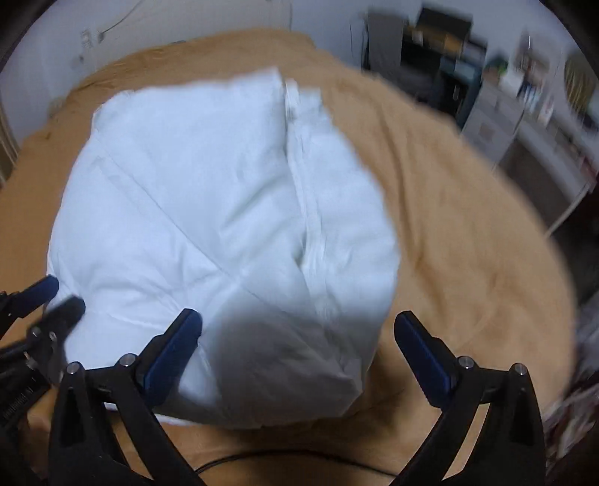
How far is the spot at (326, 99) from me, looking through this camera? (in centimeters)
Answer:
50
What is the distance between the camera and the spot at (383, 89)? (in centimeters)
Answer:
57
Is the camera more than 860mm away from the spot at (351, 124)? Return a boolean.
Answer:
false
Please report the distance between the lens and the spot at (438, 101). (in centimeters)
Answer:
110
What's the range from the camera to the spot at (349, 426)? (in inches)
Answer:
7
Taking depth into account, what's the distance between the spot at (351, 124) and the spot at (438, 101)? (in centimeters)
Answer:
130
